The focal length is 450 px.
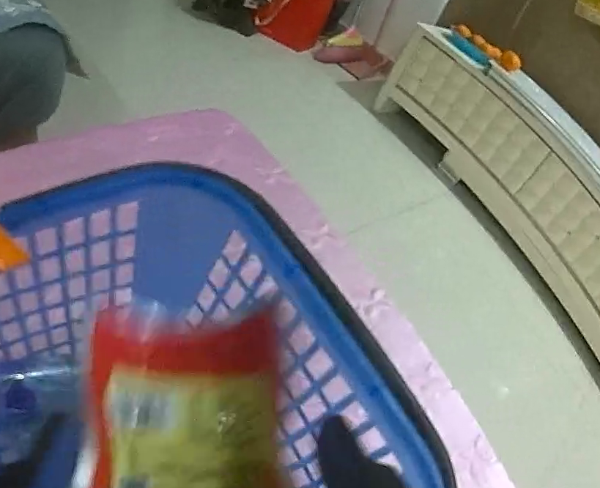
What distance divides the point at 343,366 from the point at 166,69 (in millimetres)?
1337

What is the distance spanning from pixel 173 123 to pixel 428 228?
0.954 meters

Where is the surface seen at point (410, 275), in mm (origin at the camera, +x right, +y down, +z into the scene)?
(272, 69, 1075)

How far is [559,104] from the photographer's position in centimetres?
138.5

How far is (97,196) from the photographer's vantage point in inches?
5.94

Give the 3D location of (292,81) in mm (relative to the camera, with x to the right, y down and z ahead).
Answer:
(-5, -559, 1488)

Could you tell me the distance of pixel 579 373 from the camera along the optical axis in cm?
114.3

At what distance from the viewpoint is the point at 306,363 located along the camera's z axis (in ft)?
0.537

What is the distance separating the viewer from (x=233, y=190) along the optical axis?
0.173m

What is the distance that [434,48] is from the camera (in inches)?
51.64

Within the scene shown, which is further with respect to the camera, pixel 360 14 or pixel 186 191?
pixel 360 14

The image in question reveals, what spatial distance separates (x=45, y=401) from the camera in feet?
0.539

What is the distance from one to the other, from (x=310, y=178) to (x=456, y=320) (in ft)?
1.662

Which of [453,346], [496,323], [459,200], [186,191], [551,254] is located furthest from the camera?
[459,200]

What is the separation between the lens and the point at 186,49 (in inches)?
55.36

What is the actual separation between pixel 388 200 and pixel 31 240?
1.147 meters

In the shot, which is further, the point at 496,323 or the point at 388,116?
the point at 388,116

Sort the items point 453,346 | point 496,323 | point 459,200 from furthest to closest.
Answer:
point 459,200, point 496,323, point 453,346

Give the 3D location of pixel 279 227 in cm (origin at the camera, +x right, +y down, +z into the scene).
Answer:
(-0.8, -0.6, 17.0)

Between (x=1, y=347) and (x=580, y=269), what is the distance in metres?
1.428

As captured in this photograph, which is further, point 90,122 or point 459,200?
point 459,200

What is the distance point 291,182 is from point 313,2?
1448 mm

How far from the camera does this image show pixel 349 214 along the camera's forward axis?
3.699 ft
